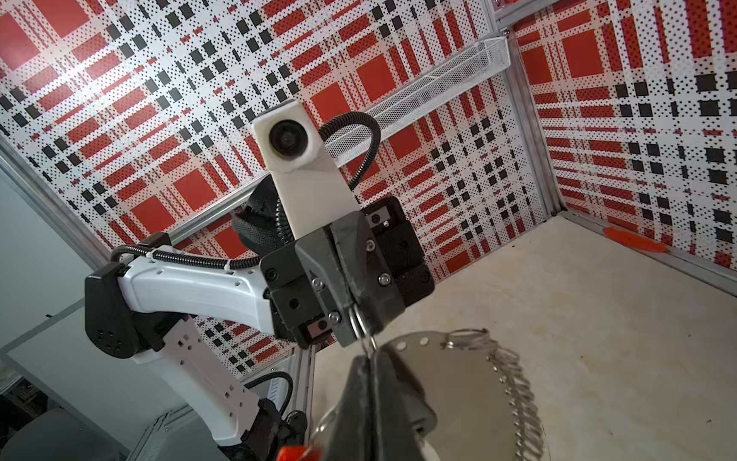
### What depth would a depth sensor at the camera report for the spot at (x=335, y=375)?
673 millimetres.

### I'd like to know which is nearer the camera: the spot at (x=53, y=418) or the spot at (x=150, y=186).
The spot at (x=150, y=186).

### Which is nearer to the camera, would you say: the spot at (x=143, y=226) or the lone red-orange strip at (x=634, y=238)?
The lone red-orange strip at (x=634, y=238).

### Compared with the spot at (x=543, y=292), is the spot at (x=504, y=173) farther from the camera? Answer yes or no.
Yes.

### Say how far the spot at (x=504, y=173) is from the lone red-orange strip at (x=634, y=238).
289 millimetres.

